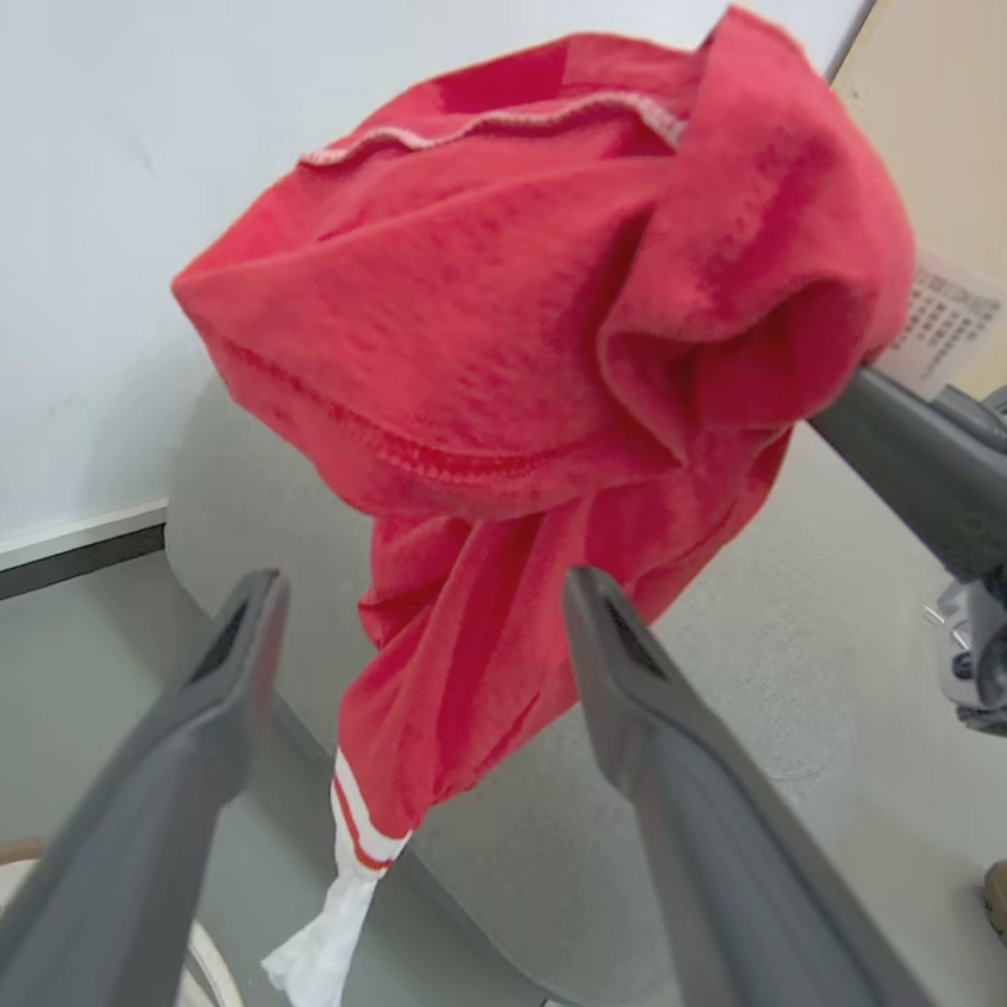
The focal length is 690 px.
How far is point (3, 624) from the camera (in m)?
0.675
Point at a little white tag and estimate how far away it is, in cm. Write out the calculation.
Pixel: (962, 302)
Endpoints: (915, 393), (969, 270)
Apparent size = √((969 - 915)² + (393 - 270)²) = 134 px
Actual size ≈ 2.6 cm
Depth = focal length · actual size / apparent size = 690 · 2.6 / 134 = 13.4 cm
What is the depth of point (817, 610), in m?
0.460
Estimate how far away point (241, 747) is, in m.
0.085
